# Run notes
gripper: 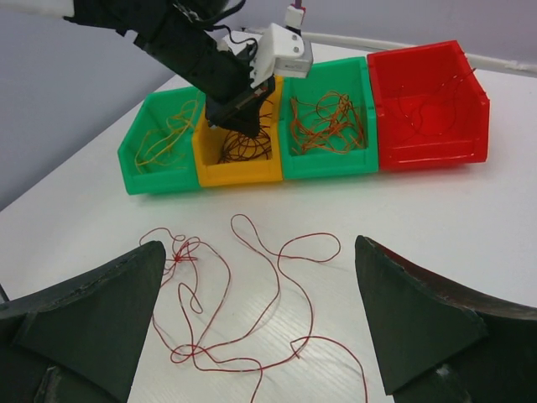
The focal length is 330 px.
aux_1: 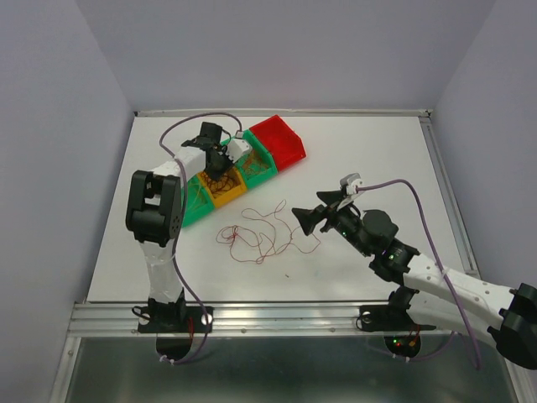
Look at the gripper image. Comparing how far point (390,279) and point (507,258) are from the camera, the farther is point (507,258).
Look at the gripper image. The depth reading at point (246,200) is 46.2cm.
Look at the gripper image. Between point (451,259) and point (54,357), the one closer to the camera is point (54,357).
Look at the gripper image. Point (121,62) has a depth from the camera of 67.3cm.
